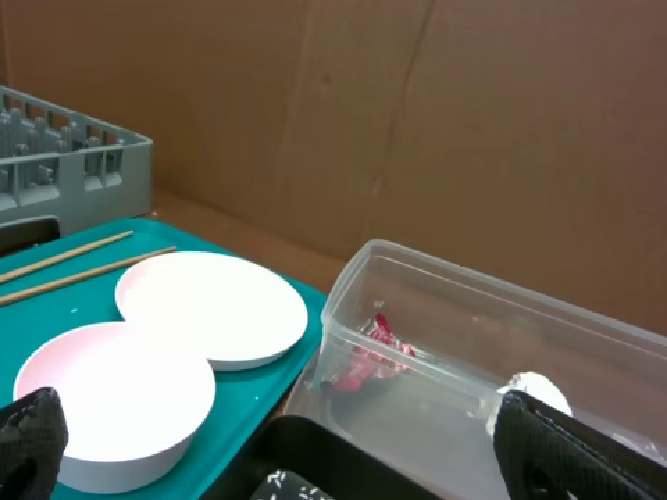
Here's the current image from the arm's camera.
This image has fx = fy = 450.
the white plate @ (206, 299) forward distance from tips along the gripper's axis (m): 0.33
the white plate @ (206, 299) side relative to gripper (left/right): left
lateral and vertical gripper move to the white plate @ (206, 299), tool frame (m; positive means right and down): (-0.08, 0.17)
